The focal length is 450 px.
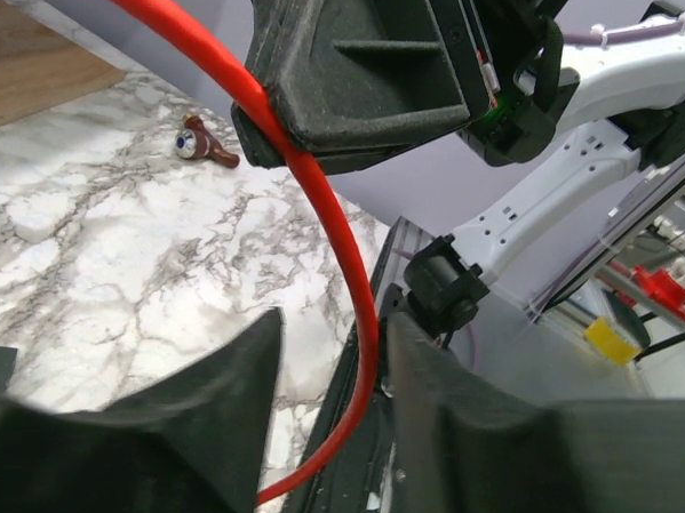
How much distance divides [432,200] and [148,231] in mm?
481

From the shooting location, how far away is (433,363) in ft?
0.317

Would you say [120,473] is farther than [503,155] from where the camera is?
No

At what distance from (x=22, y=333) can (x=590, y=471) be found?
41.4 centimetres

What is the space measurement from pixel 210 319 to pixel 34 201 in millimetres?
206

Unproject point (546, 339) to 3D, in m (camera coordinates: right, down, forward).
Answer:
(0.358, 0.147, 0.773)

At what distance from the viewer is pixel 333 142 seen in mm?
95

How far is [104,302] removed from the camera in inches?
15.80

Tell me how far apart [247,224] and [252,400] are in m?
0.507

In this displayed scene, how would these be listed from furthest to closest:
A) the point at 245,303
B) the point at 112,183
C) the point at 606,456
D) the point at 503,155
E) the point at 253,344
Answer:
the point at 112,183 → the point at 245,303 → the point at 503,155 → the point at 253,344 → the point at 606,456

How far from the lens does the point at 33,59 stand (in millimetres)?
588

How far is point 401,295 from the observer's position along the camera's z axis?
62.5cm

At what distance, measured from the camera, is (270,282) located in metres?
0.529

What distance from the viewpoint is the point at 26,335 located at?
0.347m

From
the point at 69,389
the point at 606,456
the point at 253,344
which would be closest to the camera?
the point at 606,456

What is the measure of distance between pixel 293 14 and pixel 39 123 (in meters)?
0.554

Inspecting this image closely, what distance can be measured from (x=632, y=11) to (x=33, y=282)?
0.763 meters

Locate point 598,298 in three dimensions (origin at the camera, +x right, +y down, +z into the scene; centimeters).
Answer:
(62.9, 10.4, 107.4)

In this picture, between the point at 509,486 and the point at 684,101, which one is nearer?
the point at 509,486

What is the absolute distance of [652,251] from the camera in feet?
4.281

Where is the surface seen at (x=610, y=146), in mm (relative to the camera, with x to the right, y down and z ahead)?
(257, -105, 422)

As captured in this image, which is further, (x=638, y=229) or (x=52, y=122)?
(x=638, y=229)

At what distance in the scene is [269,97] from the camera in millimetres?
86
